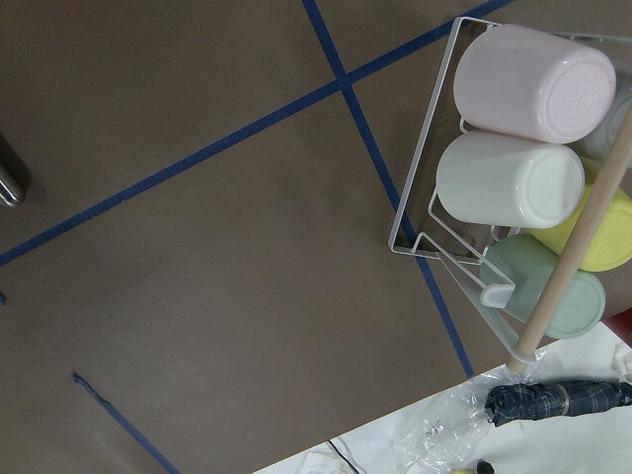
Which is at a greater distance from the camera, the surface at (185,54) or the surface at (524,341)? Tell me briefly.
The surface at (185,54), by depth.
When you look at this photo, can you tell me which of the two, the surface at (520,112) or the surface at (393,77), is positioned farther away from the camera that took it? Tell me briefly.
The more distant is the surface at (393,77).
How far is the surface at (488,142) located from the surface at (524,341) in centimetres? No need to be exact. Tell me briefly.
The distance is about 15 centimetres.
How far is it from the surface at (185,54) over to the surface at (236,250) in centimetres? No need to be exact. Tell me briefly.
About 19 centimetres.
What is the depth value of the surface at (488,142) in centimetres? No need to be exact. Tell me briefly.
It's 32 centimetres away.
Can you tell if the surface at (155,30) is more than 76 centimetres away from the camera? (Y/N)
N
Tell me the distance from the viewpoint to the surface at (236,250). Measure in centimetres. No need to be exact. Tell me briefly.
Estimated at 47 centimetres.
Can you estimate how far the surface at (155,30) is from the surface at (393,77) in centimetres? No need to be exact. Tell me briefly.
Around 21 centimetres, point to point.
